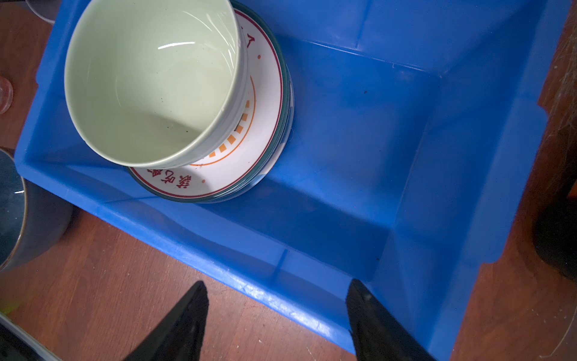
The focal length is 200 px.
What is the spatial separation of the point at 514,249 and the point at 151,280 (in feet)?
1.303

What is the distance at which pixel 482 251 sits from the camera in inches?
4.50

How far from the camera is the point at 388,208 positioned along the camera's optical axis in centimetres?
20.8

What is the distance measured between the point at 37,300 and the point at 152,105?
33.0cm

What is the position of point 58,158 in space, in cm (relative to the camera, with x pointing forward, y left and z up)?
(20.2, 21.9, 1.6)

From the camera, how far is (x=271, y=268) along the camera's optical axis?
0.162m

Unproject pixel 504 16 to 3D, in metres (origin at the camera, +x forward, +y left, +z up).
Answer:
(0.139, -0.157, 0.103)

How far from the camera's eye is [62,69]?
18.6cm

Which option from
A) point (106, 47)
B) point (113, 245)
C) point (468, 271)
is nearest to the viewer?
point (468, 271)

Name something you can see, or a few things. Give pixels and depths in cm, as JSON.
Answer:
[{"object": "teal-rimmed lettered plate", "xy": [268, 119], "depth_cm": 19.7}]

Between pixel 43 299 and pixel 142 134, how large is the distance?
0.999 feet

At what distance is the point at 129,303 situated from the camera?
0.265 meters

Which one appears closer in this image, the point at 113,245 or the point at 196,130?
the point at 196,130

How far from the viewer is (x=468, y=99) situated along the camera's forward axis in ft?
0.512

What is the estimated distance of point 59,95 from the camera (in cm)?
19.0

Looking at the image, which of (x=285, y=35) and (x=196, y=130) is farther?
(x=285, y=35)

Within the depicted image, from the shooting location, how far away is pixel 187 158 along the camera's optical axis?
15.7 centimetres

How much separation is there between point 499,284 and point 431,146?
140 millimetres
